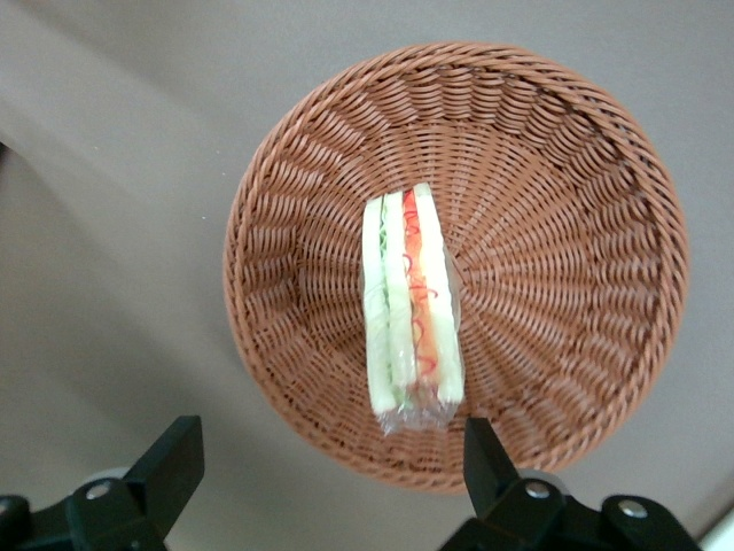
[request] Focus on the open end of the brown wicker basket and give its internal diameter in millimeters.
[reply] 273 mm.
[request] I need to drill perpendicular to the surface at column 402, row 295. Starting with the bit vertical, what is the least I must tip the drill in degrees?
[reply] 41 degrees.
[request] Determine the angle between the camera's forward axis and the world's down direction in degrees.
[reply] 11 degrees.
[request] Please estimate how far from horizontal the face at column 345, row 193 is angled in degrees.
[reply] 3 degrees.
